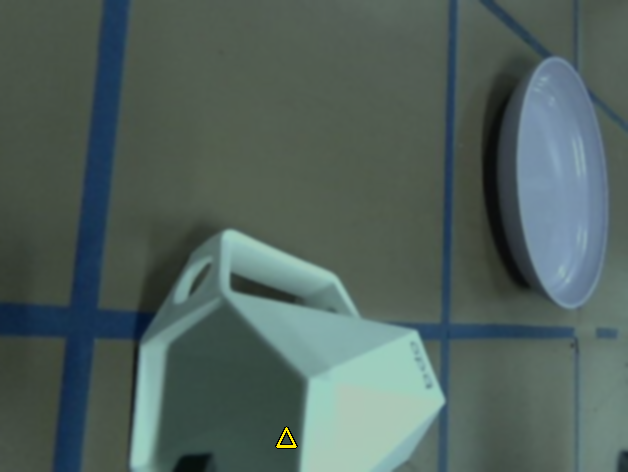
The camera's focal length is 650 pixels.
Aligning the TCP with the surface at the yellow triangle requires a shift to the left.
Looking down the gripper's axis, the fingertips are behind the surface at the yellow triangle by 3.0 centimeters.
